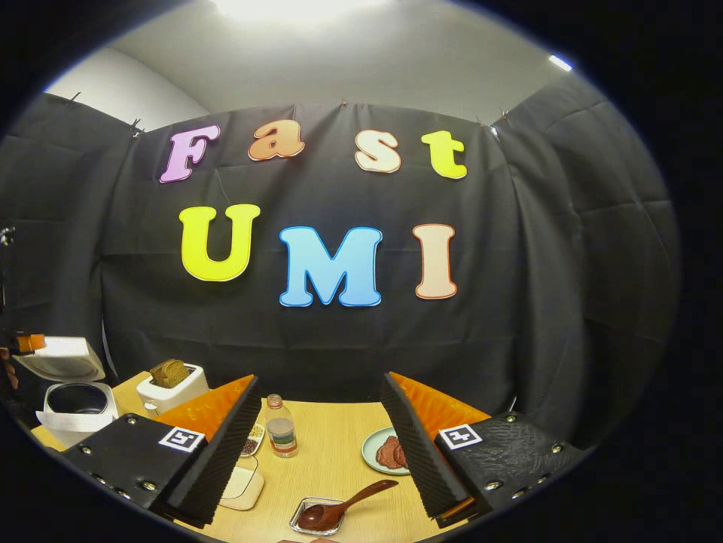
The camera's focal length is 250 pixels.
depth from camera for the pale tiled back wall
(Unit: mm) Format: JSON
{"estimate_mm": null}
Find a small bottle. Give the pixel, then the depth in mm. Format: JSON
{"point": [282, 427], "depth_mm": 364}
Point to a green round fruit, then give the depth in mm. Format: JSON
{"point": null, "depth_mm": null}
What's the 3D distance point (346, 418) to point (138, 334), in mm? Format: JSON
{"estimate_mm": 881}
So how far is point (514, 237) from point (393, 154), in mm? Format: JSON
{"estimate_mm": 629}
